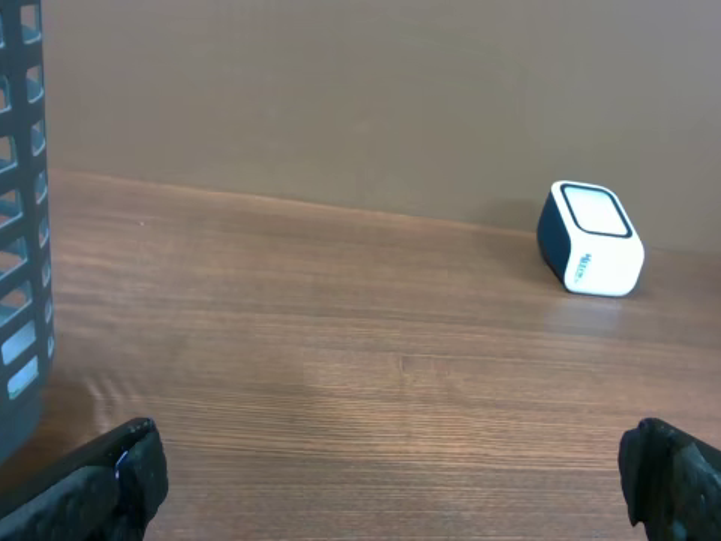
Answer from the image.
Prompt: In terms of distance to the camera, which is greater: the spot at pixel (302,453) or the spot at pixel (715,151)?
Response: The spot at pixel (715,151)

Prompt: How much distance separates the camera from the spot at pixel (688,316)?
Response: 20.0in

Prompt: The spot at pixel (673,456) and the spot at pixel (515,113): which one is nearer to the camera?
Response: The spot at pixel (673,456)

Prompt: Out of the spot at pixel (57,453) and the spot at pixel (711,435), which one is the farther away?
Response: The spot at pixel (711,435)

